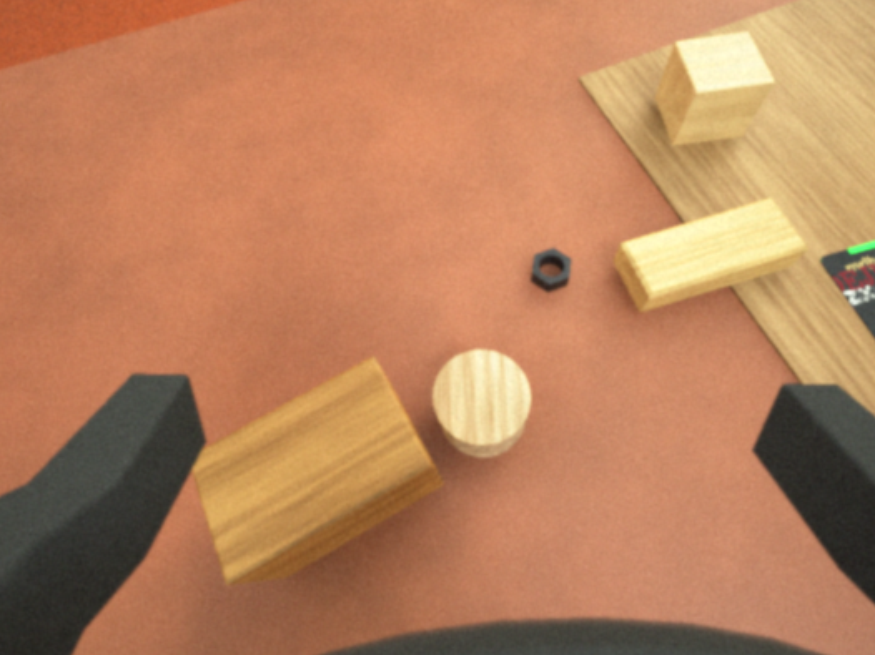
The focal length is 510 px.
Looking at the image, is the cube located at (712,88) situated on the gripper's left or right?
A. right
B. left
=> A
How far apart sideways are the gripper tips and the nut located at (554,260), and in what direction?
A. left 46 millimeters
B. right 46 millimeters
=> B
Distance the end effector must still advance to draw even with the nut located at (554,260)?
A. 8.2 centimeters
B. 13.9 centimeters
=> B
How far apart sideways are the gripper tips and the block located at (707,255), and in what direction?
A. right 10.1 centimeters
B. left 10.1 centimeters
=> A
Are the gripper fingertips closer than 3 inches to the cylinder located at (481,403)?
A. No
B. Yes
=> A
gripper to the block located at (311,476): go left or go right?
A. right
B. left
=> B
